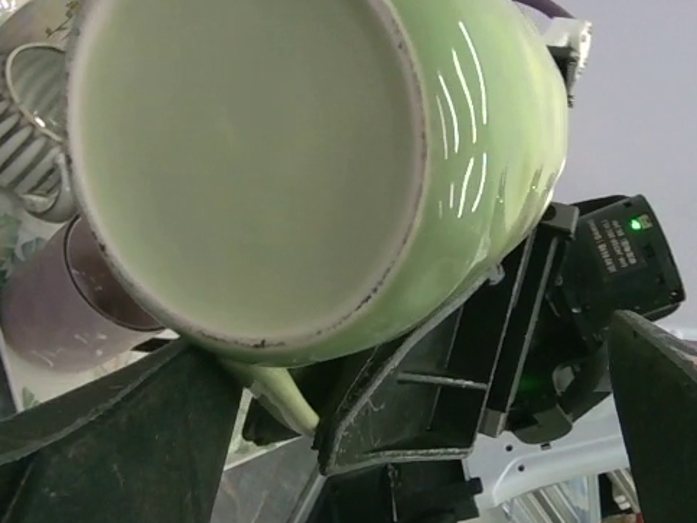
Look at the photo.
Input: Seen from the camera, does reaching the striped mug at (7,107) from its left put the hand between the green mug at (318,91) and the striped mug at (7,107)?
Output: no
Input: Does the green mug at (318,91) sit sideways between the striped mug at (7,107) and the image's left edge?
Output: no
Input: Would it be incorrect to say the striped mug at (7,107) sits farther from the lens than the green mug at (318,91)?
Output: no
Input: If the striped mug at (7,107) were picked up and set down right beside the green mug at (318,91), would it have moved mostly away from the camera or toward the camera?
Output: toward the camera
